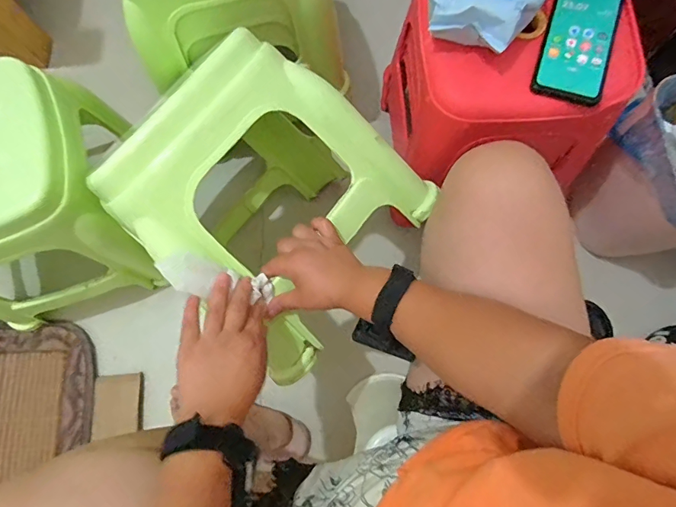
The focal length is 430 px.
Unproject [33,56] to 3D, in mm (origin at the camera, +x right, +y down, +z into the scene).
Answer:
(-674, -436, 958)

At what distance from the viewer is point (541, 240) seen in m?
0.37

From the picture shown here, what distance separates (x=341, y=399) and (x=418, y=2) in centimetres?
64.2

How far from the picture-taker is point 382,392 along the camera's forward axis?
678mm

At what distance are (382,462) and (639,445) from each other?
8.35 inches

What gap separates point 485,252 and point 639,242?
59.0 centimetres

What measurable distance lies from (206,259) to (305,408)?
41.7cm

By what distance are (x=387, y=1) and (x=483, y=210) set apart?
32.90 inches

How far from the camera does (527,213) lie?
0.37 meters

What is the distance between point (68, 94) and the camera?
667mm

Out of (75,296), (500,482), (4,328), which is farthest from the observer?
(4,328)

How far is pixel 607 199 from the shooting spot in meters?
0.76

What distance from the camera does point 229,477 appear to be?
351 millimetres

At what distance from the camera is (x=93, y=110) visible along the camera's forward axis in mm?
724

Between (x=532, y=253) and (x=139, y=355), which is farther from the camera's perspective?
(x=139, y=355)

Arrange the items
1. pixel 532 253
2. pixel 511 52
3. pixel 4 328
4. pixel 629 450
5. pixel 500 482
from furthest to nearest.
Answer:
pixel 4 328
pixel 511 52
pixel 532 253
pixel 500 482
pixel 629 450

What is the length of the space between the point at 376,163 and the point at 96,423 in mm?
681

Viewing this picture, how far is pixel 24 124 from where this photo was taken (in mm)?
578

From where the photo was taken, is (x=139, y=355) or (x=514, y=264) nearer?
(x=514, y=264)

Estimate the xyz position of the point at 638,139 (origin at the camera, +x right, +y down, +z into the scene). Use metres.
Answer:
(0.423, -0.161, 0.610)

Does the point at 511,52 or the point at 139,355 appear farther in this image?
the point at 139,355

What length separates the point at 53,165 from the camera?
0.58m

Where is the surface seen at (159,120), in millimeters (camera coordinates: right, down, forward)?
(-183, -137, 444)
